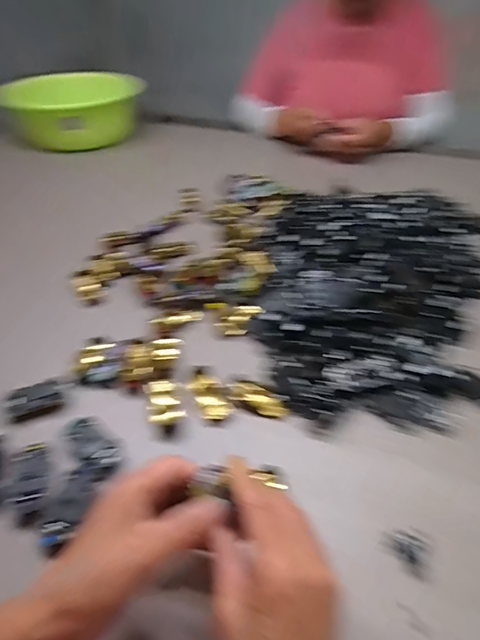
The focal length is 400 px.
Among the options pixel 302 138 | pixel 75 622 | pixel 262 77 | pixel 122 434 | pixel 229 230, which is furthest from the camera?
pixel 262 77

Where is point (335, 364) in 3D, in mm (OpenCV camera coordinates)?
(107, 50, 449)

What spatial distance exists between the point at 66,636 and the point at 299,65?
1.174m

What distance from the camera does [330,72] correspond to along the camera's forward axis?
3.421 ft

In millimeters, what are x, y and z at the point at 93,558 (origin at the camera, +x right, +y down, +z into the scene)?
(-89, 145, 244)

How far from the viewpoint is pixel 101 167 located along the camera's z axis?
112.4 centimetres

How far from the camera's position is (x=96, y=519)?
0.855 ft

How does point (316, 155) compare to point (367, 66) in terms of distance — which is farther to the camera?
point (367, 66)

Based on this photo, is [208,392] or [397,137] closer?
[208,392]

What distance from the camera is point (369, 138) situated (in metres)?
0.919

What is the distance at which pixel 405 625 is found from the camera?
29.8 centimetres

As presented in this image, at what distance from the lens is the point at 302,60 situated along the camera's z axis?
1018 millimetres

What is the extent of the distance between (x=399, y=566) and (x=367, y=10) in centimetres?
116.9

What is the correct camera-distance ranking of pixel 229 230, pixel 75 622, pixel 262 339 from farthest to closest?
pixel 229 230 > pixel 262 339 > pixel 75 622

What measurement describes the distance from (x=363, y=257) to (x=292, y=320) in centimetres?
13.4

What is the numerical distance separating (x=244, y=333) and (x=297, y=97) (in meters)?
0.822

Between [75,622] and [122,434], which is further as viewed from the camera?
[122,434]

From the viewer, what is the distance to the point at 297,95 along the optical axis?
1057 mm

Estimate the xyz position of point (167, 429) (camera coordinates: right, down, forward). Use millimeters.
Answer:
(-75, 114, 419)

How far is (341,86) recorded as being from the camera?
3.485 ft

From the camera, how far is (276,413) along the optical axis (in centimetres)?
43.2

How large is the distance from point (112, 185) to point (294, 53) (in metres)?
0.612

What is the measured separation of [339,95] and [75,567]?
3.862 ft
